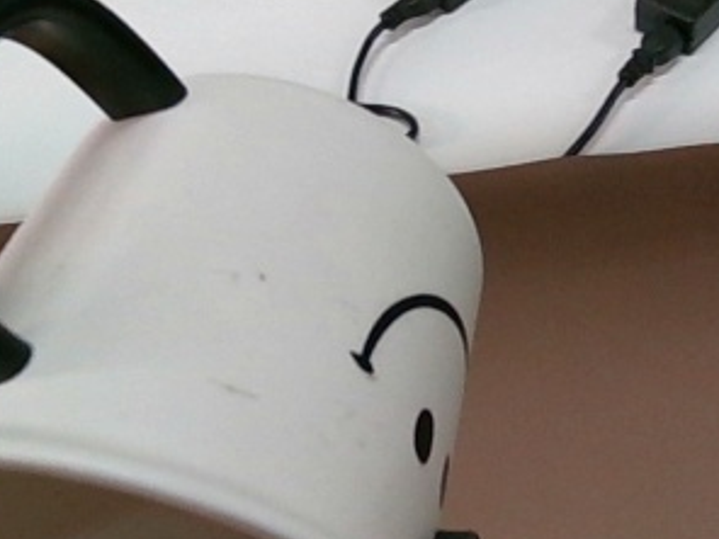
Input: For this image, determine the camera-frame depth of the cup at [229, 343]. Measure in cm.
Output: From the viewpoint of this photo, the cup at [229, 343] is 12.8 centimetres away.
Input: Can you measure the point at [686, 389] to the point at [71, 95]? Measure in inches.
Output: A straight line from the point at [686, 389] to the point at [71, 95] would be 17.5 inches long.
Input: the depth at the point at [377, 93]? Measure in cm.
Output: In this image, the depth of the point at [377, 93] is roughly 60.1 centimetres.
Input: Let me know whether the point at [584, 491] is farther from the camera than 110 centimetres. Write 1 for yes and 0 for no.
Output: 0
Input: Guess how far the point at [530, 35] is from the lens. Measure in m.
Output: In this image, the depth of the point at [530, 35] is roughly 0.606 metres.
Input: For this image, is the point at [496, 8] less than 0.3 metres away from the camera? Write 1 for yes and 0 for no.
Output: 0
